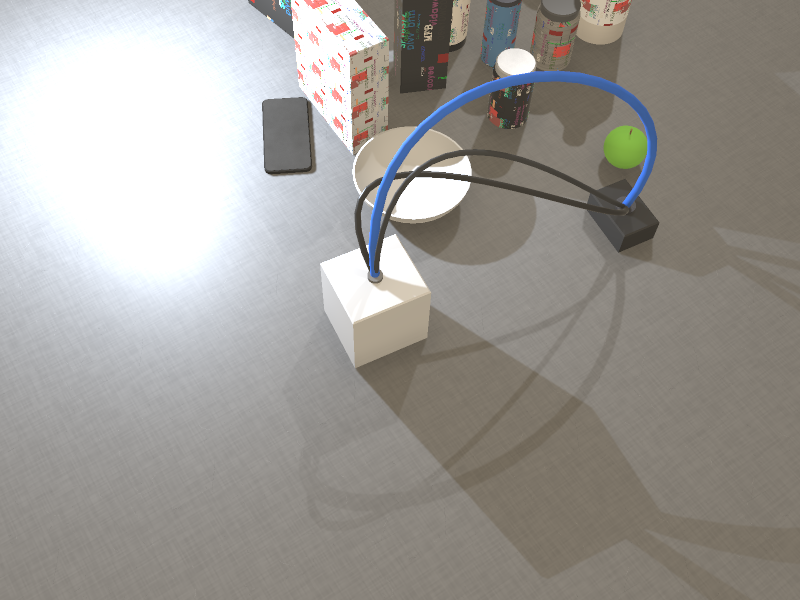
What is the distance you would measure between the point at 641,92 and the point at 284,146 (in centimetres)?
57.9

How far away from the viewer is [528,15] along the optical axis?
5.293ft

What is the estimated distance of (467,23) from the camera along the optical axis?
1540 mm

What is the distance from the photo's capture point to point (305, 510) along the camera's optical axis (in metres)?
1.146

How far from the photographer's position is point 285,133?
1452 mm

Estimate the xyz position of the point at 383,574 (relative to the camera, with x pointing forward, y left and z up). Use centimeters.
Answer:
(110.8, 1.9, -32.1)

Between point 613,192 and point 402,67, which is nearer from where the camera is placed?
point 613,192

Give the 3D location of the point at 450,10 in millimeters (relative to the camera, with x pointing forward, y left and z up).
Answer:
(1383, -74, 423)

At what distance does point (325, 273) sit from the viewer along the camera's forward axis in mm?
1189

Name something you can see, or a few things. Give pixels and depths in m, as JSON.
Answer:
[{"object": "jar", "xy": [555, 33], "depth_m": 1.467}]

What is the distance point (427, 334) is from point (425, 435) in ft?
0.465

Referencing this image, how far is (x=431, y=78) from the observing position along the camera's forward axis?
1494 mm

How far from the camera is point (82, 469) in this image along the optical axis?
1.168 meters

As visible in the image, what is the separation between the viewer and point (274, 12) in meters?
1.566

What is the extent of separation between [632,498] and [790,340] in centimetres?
33.3

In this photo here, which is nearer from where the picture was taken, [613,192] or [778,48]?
[613,192]

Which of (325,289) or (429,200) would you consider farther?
(429,200)

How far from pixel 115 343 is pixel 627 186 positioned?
750 millimetres
